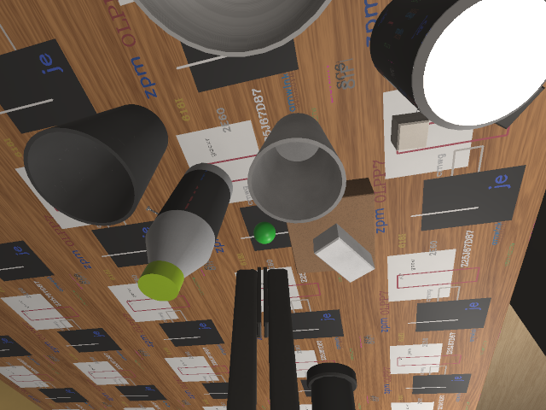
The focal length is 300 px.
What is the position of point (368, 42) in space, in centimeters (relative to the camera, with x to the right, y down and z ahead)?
(7.8, -13.4, 24.7)

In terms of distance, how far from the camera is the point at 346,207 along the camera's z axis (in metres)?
0.30

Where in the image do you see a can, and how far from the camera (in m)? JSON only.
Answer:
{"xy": [462, 56], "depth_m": 0.142}

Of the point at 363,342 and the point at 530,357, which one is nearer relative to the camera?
the point at 363,342

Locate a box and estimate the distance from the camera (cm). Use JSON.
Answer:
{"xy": [346, 217], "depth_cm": 30.9}

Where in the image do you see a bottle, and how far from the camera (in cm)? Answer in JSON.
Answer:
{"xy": [185, 231], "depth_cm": 23.8}

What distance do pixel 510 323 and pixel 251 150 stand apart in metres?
2.22

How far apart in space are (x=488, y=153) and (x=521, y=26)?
0.19 meters

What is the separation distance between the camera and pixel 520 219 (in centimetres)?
33.3

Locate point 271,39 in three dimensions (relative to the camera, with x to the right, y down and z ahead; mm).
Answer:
(-1, -119, 216)

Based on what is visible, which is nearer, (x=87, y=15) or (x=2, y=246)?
(x=87, y=15)

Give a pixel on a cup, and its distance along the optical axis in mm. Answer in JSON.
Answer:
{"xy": [297, 172], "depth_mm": 295}

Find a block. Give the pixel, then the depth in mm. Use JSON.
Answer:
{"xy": [343, 253], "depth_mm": 304}

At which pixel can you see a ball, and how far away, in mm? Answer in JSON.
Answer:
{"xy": [264, 232], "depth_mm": 342}

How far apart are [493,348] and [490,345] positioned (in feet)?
0.04

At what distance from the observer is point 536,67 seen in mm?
142

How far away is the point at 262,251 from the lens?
390 mm

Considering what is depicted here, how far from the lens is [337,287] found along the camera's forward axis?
0.42m

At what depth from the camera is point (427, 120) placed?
0.839ft

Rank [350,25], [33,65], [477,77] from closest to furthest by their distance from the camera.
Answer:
[477,77]
[350,25]
[33,65]

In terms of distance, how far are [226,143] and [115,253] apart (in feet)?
0.78

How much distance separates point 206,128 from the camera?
300mm

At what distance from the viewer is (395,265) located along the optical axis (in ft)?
1.27
